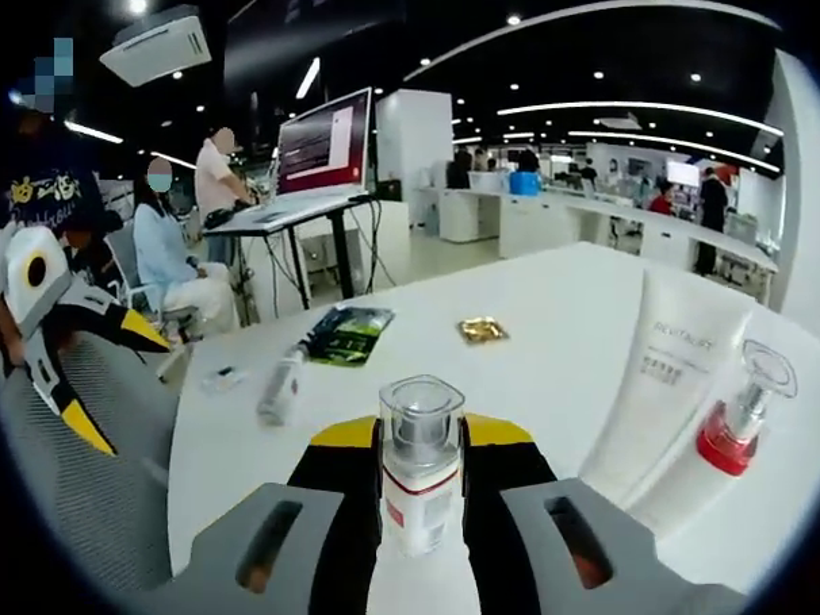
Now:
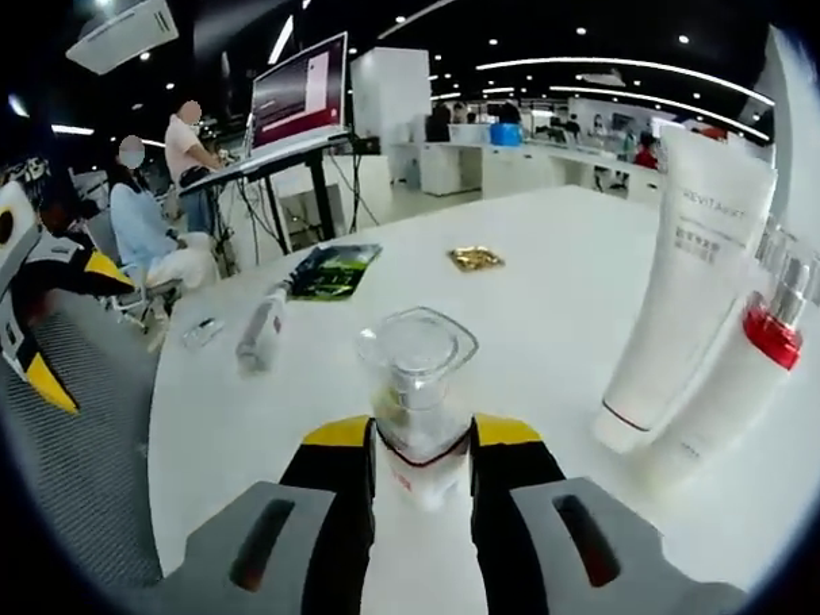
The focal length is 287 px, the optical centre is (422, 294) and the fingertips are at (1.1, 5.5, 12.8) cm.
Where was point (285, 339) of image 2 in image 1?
[301, 399]
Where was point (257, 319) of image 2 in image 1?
[276, 380]
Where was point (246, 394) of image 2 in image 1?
[263, 442]
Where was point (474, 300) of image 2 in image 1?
[476, 374]
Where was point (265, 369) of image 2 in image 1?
[282, 423]
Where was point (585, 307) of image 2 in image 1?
[579, 382]
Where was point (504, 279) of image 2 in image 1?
[507, 352]
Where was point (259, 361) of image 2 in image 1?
[276, 417]
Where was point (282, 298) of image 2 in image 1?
[299, 360]
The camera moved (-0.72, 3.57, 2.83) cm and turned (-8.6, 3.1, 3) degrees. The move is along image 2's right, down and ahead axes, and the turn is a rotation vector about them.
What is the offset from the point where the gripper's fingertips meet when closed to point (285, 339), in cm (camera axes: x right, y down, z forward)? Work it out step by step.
In image 1: (301, 399)
Lens distortion: too large to triangulate
Depth: about 26.7 cm
Right of the camera: about -13.9 cm
Down from the camera: about 4.6 cm
Offset = (right, down, depth) - fingertips = (-13.9, 4.6, 26.7) - (1.1, 5.5, 12.8) = (-15.0, -0.9, 13.9) cm
Is that point where the fingertips would close? no
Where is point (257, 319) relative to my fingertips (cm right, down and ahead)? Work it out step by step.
In image 1: (276, 380)
Lens distortion: too large to triangulate
Depth: about 25.1 cm
Right of the camera: about -16.3 cm
Down from the camera: about 2.5 cm
Offset = (right, down, depth) - fingertips = (-16.3, 2.5, 25.1) - (1.1, 5.5, 12.8) = (-17.4, -3.0, 12.3) cm
Is that point where the fingertips would close? no
